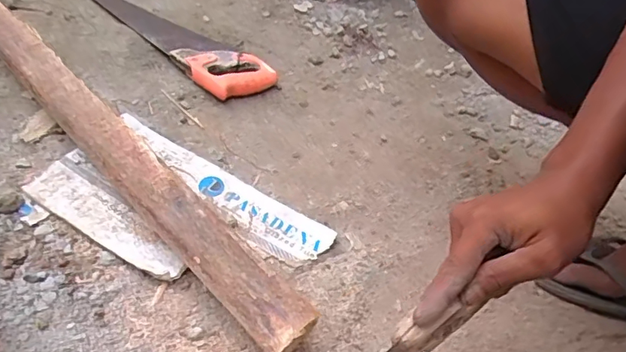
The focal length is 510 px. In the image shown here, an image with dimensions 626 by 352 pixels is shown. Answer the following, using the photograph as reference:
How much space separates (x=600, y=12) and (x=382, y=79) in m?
0.425

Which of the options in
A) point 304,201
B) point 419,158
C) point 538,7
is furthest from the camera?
point 419,158

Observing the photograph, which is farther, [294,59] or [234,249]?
[294,59]

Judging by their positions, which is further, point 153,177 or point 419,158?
point 419,158

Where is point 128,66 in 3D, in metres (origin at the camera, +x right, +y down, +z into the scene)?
(-0.313, -0.185, 0.834)

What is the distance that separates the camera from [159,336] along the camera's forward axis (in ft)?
1.668

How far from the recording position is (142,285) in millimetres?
548

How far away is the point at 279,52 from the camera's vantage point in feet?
2.969

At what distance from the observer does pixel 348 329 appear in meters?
0.535

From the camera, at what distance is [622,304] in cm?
60.3

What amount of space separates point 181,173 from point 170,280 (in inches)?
5.97

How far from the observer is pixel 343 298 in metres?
0.559

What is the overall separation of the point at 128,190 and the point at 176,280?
116 millimetres

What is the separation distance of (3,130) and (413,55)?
27.45 inches

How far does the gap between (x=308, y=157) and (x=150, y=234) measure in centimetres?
25.1

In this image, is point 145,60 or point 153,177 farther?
point 145,60

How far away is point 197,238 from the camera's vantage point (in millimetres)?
517

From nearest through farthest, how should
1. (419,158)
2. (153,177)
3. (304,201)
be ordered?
(153,177) < (304,201) < (419,158)

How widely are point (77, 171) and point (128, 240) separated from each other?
0.469 feet

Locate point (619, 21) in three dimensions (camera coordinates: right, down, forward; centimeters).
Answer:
(28.2, -14.3, 49.0)

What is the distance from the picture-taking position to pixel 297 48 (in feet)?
3.029

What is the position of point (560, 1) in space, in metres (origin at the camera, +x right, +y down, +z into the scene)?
(0.231, -0.163, 0.493)

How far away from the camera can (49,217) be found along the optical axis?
59.1 cm
